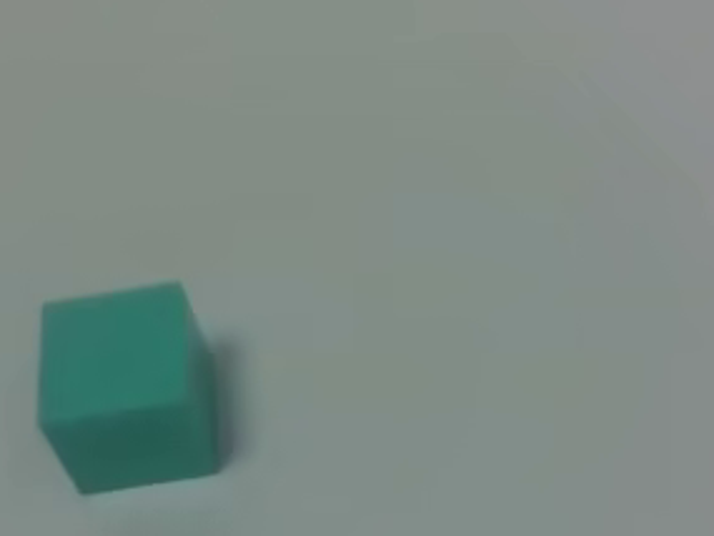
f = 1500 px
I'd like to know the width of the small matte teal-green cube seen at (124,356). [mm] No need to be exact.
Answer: 51
